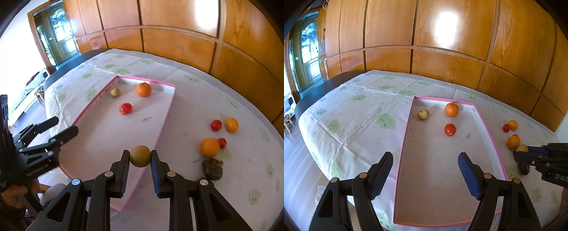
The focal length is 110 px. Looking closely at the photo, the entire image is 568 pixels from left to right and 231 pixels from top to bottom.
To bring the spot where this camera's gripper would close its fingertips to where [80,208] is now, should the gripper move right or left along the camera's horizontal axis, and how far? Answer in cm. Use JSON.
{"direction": "left", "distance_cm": 4.1}

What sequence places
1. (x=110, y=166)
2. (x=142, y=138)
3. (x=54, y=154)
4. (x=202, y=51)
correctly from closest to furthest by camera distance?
(x=54, y=154), (x=110, y=166), (x=142, y=138), (x=202, y=51)

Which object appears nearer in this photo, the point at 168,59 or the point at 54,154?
the point at 54,154

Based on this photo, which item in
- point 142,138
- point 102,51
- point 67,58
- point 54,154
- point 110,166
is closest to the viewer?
point 54,154

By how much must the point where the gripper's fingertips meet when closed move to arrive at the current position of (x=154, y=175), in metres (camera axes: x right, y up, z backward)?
(0.012, -0.011, 0.037)

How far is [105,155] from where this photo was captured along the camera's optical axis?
20.2cm

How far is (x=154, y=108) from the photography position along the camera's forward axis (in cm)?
25.7

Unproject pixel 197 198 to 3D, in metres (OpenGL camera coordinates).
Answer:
(0.043, -0.056, -0.060)

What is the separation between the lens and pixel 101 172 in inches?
7.20

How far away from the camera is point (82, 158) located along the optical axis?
201 mm

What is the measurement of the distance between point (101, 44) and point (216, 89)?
90.1 cm

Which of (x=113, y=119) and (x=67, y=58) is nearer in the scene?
(x=113, y=119)

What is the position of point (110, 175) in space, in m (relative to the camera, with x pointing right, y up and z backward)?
(-0.023, -0.040, -0.078)

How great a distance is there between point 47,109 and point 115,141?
373mm

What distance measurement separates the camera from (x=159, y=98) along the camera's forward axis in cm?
27.4

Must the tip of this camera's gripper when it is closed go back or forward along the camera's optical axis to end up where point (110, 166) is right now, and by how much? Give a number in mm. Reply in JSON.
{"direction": "forward", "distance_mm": 61}

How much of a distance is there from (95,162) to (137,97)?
0.619 feet

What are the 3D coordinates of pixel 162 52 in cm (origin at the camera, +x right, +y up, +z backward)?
(11.3, 35.2, -44.4)

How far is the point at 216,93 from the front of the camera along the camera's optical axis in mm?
280

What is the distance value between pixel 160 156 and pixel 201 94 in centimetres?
22.5

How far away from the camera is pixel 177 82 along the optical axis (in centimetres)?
31.6

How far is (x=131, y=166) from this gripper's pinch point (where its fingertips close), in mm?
72

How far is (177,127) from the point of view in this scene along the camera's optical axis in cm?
22.8

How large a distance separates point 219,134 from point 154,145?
16.2cm

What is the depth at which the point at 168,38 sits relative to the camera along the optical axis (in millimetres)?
363

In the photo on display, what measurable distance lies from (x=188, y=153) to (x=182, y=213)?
0.168 meters

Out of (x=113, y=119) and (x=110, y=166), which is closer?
(x=110, y=166)
